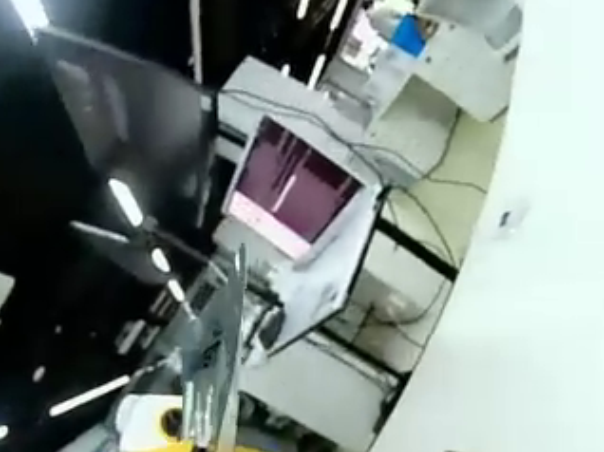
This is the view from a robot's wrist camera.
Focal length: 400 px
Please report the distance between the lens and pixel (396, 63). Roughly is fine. 117 inches, roughly.
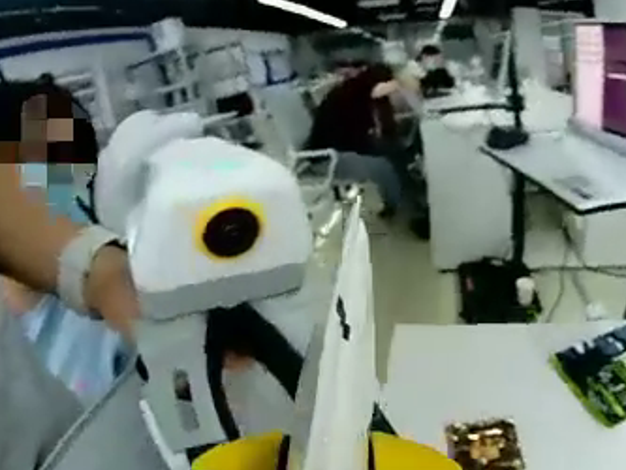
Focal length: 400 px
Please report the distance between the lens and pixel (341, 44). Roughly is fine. 183 inches, roughly.
